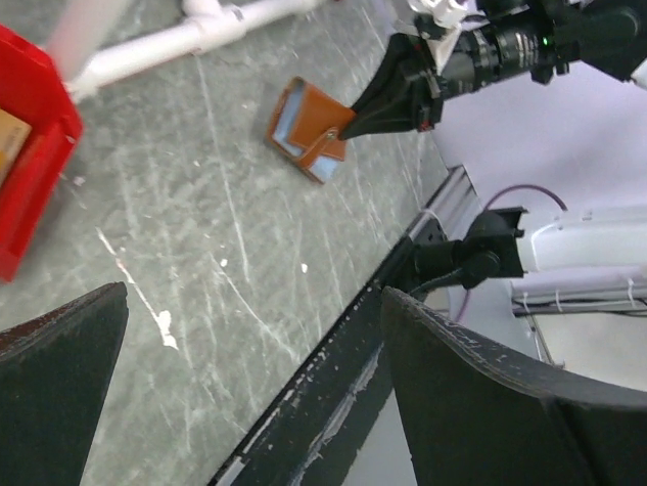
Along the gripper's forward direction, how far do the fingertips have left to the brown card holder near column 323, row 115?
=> Approximately 30.3cm.
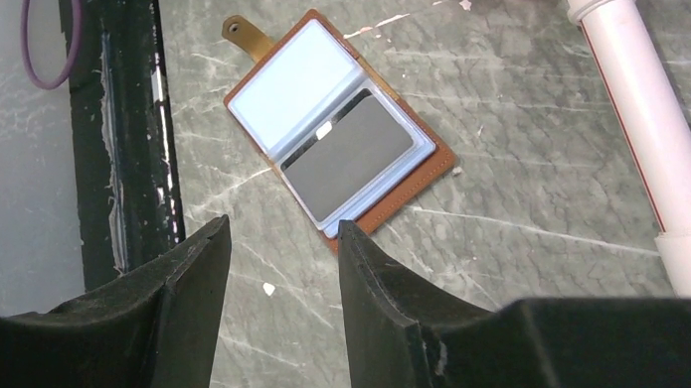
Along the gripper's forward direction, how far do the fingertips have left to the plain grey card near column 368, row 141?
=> Approximately 12.5cm.
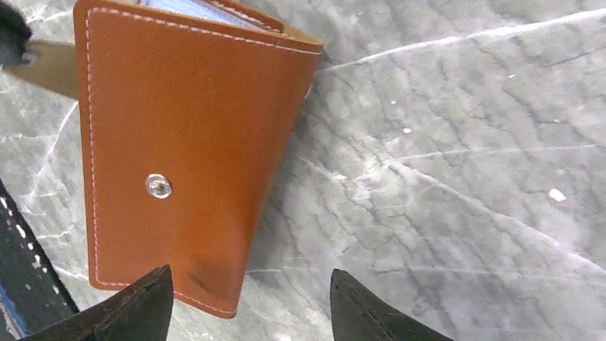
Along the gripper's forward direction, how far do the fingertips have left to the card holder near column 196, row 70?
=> Approximately 2.6cm.
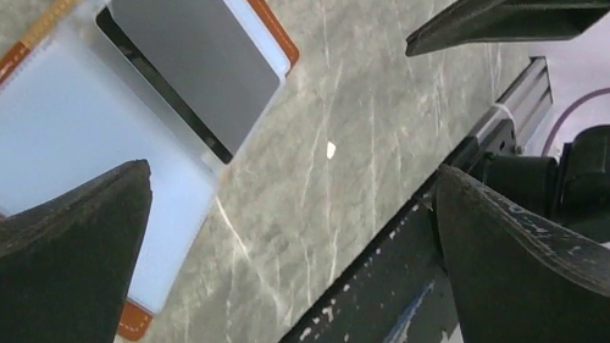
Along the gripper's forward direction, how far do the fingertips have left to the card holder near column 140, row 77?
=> Approximately 5.6cm.
